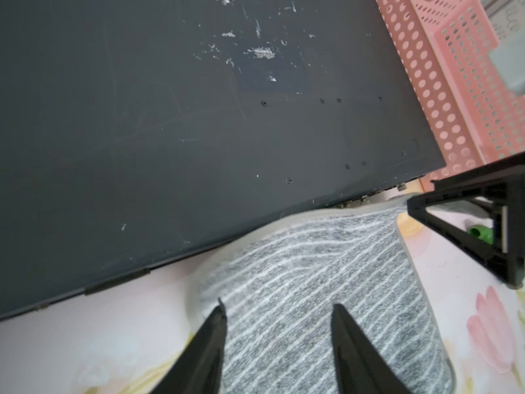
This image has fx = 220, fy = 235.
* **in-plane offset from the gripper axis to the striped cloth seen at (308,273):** 2.3 cm right, 4.3 cm down
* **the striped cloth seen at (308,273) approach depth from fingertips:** 6.6 cm
